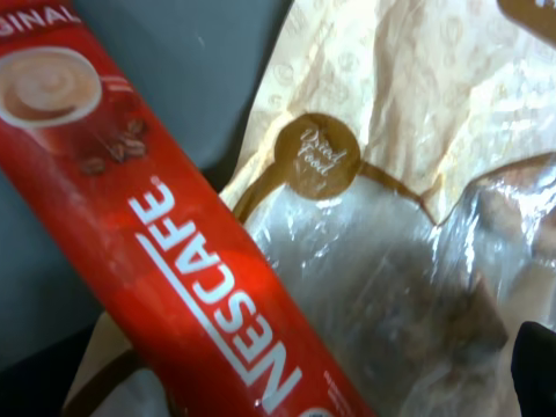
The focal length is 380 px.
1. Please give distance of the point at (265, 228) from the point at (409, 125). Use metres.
0.05 metres
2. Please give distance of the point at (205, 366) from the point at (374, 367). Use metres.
0.06 metres
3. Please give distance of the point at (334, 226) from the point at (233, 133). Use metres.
0.04 metres
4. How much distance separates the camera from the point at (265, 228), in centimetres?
10 centimetres
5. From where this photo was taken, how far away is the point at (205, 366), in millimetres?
72 millimetres
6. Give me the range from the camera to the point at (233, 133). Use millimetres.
106 millimetres
